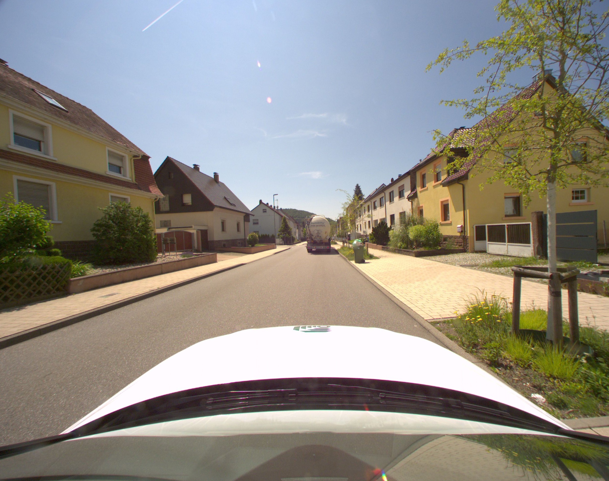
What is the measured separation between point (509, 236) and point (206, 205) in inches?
920

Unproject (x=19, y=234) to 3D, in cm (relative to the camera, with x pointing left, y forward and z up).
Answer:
(688, 541, 10)

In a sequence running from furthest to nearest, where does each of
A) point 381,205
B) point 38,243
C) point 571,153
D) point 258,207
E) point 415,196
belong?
point 258,207 > point 381,205 > point 415,196 > point 38,243 > point 571,153

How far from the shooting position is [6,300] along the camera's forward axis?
16.5 ft

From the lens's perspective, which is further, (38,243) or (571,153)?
(38,243)

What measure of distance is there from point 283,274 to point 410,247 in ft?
34.4

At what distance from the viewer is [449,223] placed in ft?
50.7

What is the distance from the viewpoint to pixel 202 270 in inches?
422

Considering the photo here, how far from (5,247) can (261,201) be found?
175ft

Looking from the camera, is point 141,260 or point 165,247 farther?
point 165,247

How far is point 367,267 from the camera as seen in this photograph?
11250 millimetres

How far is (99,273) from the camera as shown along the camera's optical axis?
8.12 m

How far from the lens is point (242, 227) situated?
30764 mm

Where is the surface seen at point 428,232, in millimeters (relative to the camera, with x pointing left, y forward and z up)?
(-7772, 14730, 443)

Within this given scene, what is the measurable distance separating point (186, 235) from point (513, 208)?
24400 mm

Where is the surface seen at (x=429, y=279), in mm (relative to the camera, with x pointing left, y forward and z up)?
(-3927, 7405, -1295)

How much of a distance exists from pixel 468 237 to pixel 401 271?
704 cm

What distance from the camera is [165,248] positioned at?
1697 centimetres

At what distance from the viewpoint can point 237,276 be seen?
385 inches

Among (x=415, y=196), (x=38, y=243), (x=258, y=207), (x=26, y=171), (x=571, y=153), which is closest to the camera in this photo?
(x=571, y=153)

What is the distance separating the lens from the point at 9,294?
502cm

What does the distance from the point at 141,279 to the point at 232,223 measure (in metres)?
19.5

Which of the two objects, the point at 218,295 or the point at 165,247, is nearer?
the point at 218,295
